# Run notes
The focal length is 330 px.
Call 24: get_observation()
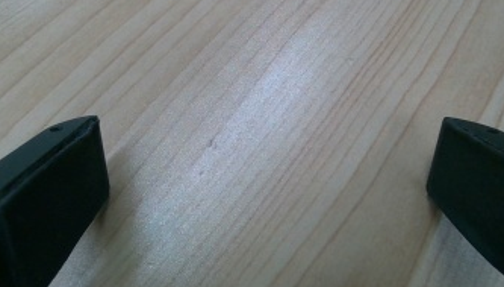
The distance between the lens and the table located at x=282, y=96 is 4 inches.
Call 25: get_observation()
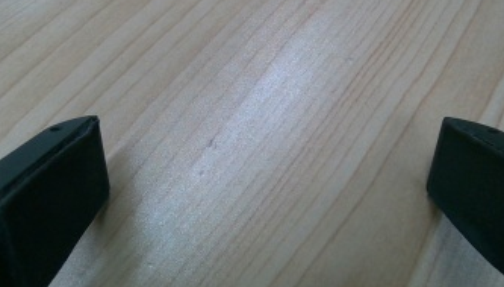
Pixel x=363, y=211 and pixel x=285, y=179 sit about 1 inch from each other.
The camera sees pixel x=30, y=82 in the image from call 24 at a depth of 4 inches.
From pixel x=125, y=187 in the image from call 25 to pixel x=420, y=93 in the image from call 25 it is 4 inches.
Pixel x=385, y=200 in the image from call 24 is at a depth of 4 inches.
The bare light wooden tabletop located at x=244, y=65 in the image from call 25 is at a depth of 4 inches.
